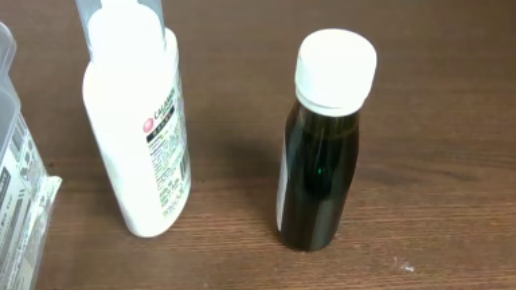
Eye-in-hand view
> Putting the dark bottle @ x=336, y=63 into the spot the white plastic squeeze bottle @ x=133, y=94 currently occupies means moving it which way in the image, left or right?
Left.
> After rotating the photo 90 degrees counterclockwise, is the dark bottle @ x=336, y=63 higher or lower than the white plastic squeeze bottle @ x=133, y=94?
Higher.
